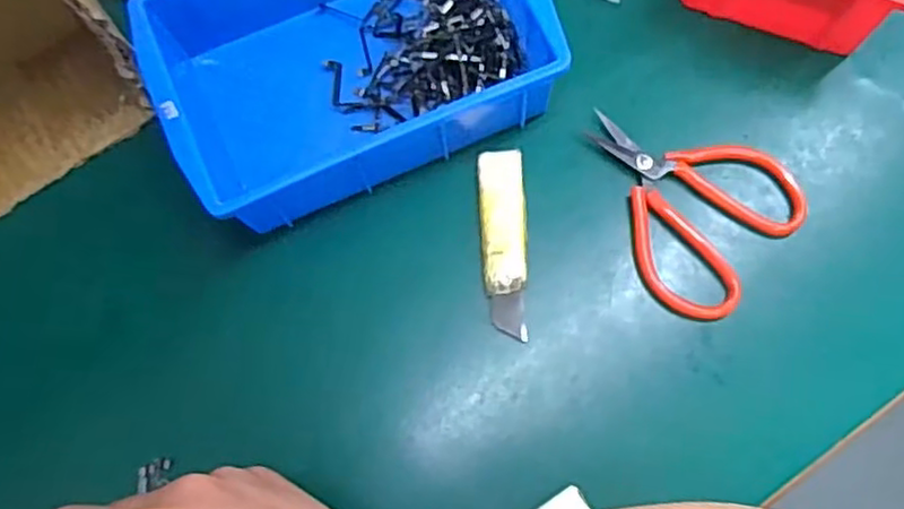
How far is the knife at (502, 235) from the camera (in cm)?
42.0
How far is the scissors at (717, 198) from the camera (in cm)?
42.4
